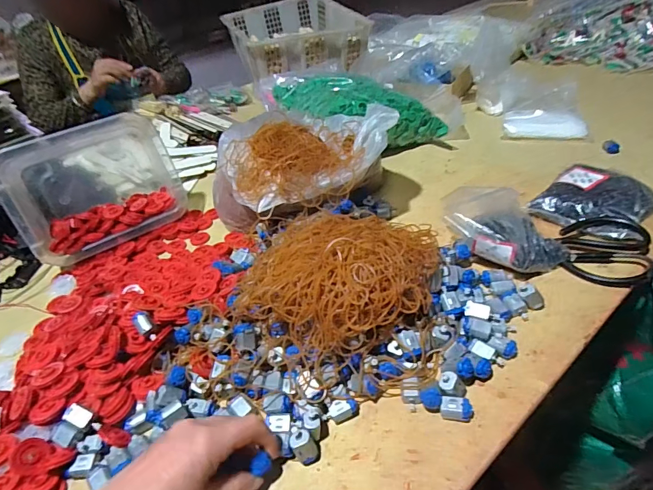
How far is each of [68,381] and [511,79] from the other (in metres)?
0.985

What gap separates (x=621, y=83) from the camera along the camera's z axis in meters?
0.919

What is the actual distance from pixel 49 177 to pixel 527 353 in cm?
76.1

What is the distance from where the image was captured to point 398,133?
754mm

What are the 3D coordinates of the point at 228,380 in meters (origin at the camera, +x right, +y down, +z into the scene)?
(-0.100, 0.139, 0.417)

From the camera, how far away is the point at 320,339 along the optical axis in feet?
1.318

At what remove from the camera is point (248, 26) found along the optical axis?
1.322 metres

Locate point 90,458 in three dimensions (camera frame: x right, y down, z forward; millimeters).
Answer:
(-228, 206, 392)

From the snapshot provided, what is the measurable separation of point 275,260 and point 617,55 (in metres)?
1.055

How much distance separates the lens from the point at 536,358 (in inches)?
16.07

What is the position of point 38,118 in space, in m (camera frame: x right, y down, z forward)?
(-0.800, -0.350, 1.124)

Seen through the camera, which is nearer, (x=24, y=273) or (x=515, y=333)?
(x=515, y=333)

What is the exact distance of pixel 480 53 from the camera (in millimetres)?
857

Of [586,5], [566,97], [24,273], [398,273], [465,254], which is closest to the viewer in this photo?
[398,273]

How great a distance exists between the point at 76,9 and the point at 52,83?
216mm

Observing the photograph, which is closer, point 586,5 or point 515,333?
point 515,333

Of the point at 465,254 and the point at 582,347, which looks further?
the point at 465,254

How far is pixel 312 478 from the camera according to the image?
14.11 inches

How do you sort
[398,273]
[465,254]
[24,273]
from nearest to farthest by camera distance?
[398,273]
[465,254]
[24,273]

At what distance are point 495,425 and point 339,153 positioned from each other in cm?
38.9

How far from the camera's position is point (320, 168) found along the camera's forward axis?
56.2cm

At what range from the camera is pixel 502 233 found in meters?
0.484

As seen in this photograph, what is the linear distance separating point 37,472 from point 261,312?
247mm
